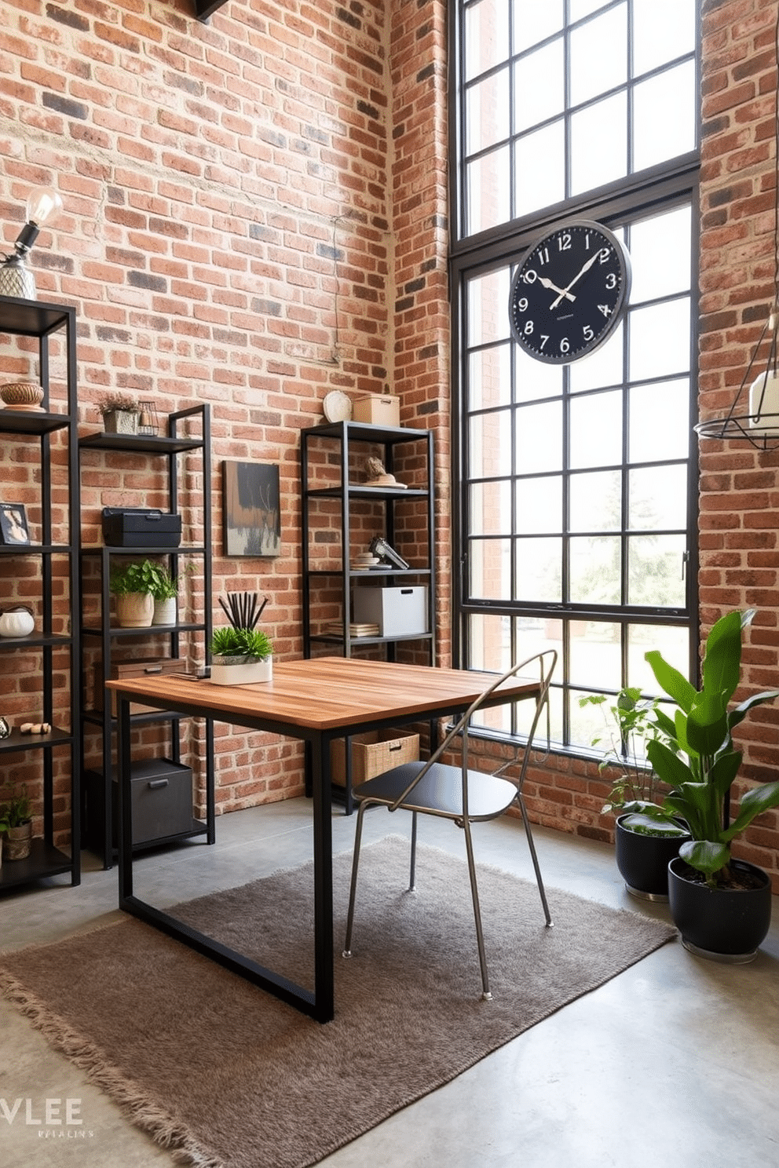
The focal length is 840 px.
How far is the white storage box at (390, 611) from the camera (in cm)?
415.2
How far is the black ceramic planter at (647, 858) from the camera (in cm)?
285.9
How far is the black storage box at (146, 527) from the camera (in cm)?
340.2
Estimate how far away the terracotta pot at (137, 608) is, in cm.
341.8
